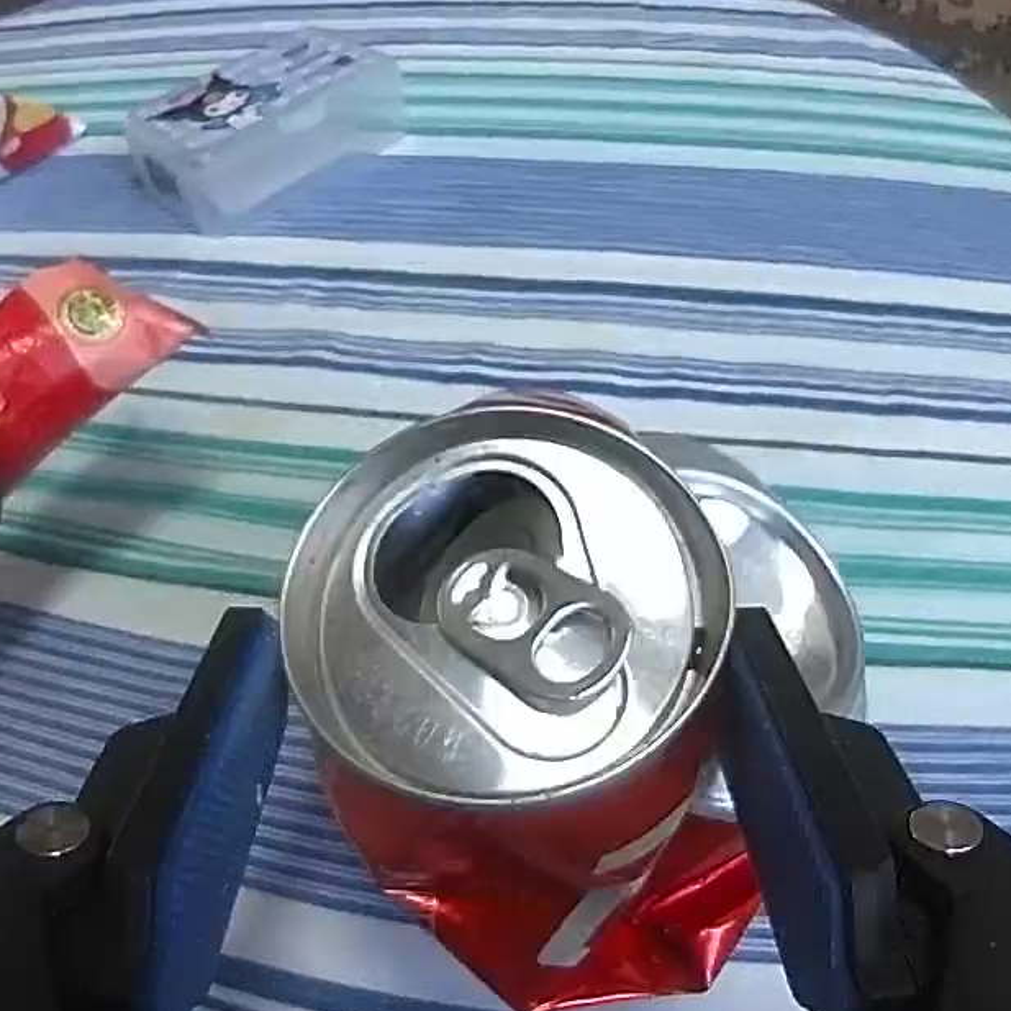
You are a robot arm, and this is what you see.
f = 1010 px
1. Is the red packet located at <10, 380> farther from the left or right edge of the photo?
right
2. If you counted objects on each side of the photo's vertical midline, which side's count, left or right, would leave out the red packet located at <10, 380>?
right
